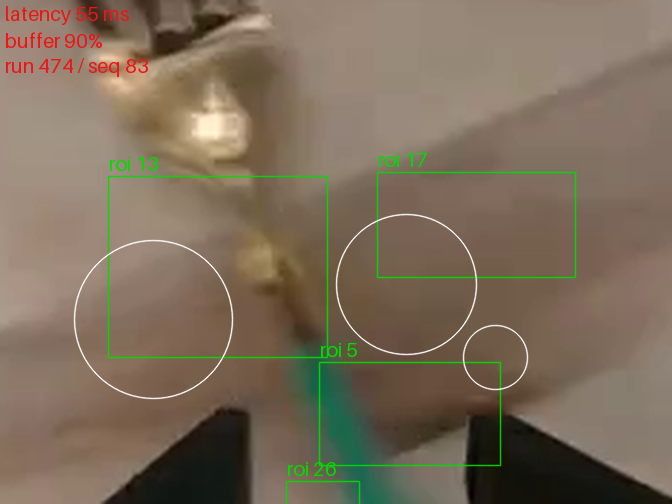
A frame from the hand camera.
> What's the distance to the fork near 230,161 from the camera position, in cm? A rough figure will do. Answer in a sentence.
Measured from the camera, the fork near 230,161 is 15 cm away.
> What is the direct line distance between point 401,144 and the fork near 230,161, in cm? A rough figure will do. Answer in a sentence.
Measured point to point, point 401,144 and the fork near 230,161 are 3 cm apart.
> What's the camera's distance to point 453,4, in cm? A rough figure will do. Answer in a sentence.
The range from the camera to point 453,4 is 15 cm.
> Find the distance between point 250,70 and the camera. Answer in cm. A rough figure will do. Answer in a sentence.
The camera is separated from point 250,70 by 15 cm.
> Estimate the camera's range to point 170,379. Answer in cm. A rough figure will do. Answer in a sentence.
Seen from the camera, point 170,379 lies at a depth of 15 cm.
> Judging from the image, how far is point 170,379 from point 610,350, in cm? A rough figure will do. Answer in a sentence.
The real-world distance between point 170,379 and point 610,350 is approximately 7 cm.
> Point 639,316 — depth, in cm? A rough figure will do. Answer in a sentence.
The depth of point 639,316 is 15 cm.
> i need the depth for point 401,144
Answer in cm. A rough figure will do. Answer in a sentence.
The image puts point 401,144 at a depth of 15 cm.
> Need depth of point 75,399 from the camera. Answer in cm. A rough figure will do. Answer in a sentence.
The distance from the camera to point 75,399 is 15 cm.
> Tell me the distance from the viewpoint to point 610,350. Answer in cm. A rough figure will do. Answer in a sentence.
Point 610,350 appears at a camera distance of 15 cm.
